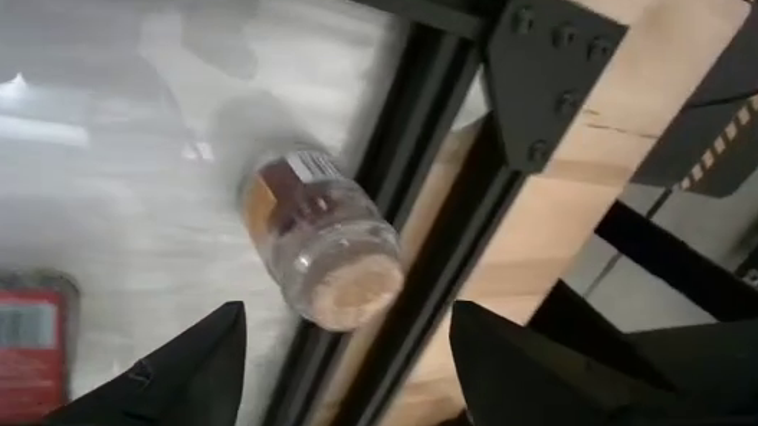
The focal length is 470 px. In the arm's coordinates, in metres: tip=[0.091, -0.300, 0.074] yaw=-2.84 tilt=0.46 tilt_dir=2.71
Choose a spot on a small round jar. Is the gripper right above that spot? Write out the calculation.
Small round jar: at (318, 238)
Where the gripper would land: (316, 252)
Offset right in the image ≈ 0.002 m
Offset up in the image ≈ 0.002 m
Image right, in the arm's axes = (cos(yaw), sin(yaw)) = (cos(-2.84), sin(-2.84)) = (-0.955, -0.297)
Image up, in the arm's axes = (-sin(yaw), cos(yaw)) = (0.297, -0.955)
Move = offset right × image right + offset up × image up = 0.002 × (-0.955, -0.297) + 0.002 × (0.297, -0.955) = (-0.001, -0.003) m
Goal = tip + move = (0.091, -0.300) + (-0.001, -0.003) = (0.090, -0.303) m
Distance to move = √((-0.001)² + (-0.003)²) = 0.003 m
Lined up (within 0.02 m)? 0.003 < 0.02, so yes
